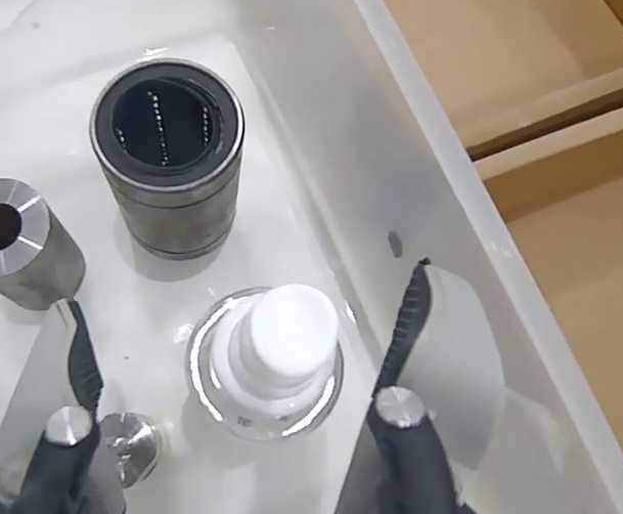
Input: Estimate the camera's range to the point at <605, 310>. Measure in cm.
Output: 24.6 cm
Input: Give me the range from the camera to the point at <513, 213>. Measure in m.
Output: 0.242 m
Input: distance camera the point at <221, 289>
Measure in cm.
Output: 22.0 cm
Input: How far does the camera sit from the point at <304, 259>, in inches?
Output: 9.1 in
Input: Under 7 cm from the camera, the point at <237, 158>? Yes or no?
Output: No
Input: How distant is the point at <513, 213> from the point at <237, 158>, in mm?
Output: 141 mm
